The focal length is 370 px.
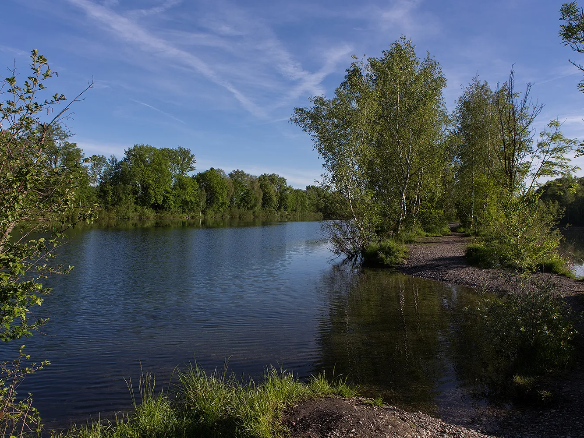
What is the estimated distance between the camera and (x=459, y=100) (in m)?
38.2

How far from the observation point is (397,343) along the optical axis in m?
11.2

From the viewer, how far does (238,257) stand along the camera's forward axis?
3072 centimetres

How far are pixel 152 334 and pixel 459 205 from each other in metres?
40.8

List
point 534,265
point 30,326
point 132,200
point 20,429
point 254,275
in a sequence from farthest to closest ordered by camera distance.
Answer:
1. point 132,200
2. point 254,275
3. point 534,265
4. point 20,429
5. point 30,326

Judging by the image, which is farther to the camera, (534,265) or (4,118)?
(534,265)

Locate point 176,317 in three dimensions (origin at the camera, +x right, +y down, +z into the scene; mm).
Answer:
(-4323, 3706, 13987)

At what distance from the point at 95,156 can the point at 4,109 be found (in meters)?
1.11

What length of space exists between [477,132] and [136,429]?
3711cm

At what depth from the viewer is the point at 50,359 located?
33.3 ft

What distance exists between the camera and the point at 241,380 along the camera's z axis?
874 centimetres

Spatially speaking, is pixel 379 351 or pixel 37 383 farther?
pixel 379 351

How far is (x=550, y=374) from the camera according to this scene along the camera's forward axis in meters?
8.14

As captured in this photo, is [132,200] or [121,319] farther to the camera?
[132,200]

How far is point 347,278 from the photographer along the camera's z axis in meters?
22.5

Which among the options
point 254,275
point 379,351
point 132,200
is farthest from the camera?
point 132,200

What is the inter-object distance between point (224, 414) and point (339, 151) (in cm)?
2271

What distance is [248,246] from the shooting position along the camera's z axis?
3914 centimetres

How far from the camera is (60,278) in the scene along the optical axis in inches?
796

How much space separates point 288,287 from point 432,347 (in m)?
9.90

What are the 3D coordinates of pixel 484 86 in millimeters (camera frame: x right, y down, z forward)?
(18280, -12600, 35961)

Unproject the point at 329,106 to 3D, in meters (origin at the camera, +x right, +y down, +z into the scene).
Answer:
(2.73, -8.15, 27.23)

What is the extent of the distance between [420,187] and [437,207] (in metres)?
9.12
